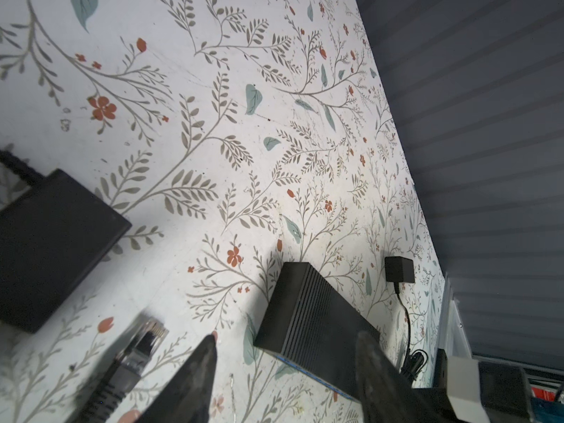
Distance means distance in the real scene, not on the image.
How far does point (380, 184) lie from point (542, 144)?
1.021ft

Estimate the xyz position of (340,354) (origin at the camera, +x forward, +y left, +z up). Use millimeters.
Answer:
(204, -51, -115)

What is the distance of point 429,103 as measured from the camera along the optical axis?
487mm

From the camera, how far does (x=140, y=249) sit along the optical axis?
135 millimetres

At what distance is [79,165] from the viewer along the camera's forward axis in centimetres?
12.1

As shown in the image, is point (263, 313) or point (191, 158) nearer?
point (191, 158)

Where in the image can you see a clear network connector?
[147, 338]

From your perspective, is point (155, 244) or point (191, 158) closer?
point (155, 244)

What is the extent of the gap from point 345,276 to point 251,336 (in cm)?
14.0

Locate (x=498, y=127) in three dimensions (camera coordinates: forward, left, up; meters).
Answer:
(0.440, -0.410, 0.149)

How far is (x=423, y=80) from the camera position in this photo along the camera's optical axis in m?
0.477

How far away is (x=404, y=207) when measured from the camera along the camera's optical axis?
45.9cm

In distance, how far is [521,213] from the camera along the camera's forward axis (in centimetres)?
47.5

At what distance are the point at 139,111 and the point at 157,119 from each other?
1.0cm

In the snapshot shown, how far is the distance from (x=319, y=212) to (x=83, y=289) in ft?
0.661

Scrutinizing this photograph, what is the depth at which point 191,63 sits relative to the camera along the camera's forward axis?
17.6 cm

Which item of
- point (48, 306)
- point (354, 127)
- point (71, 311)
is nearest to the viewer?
point (48, 306)

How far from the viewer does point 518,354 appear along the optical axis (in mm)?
603
